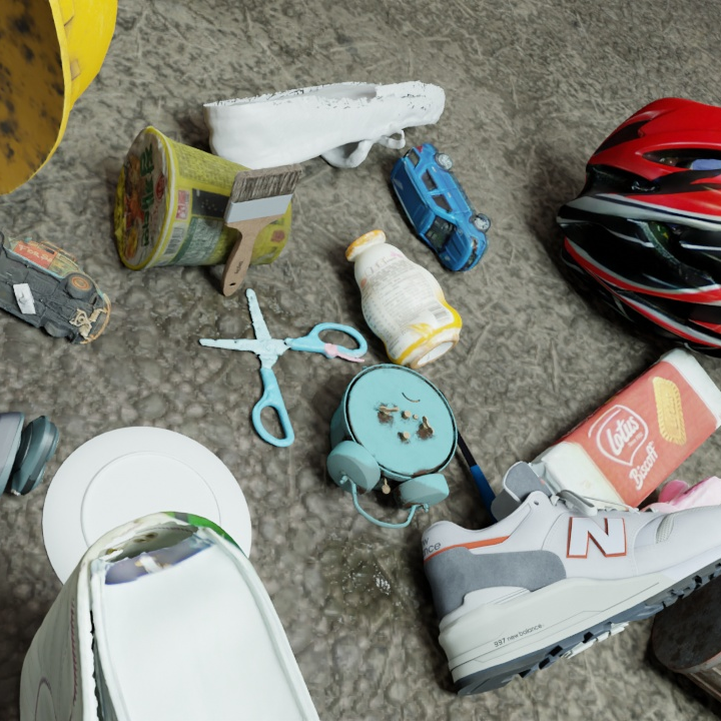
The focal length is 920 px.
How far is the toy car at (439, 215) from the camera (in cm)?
79.3
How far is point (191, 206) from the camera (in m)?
0.62
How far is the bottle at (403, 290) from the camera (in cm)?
71.6
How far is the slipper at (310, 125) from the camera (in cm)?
78.0
